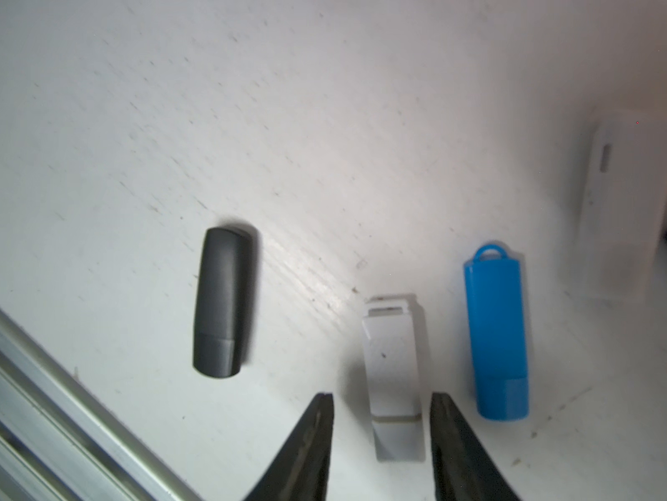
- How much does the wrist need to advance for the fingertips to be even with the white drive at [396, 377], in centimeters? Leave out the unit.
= 0.6
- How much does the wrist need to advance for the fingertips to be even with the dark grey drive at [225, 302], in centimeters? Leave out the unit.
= 1.7
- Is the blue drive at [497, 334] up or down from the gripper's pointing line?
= up
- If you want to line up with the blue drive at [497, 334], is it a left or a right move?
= right
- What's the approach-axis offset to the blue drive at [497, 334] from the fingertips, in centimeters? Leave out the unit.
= 0.7
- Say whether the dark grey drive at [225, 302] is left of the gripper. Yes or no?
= yes
